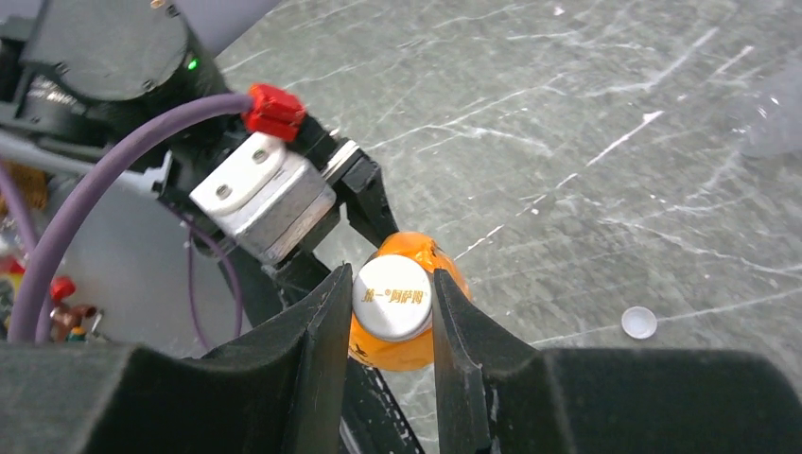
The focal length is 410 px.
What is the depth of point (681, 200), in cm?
42.7
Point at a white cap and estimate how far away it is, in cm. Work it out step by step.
Location: (391, 302)
Edges: (392, 254), (392, 341)
Span in pixels = 341 - 254 = 87 px
Actual span ~ 3.1 cm
Depth = focal length * actual span / span in pixels = 410 * 3.1 / 87 = 14.6 cm
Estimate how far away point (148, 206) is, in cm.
63.8
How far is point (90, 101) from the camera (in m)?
0.174
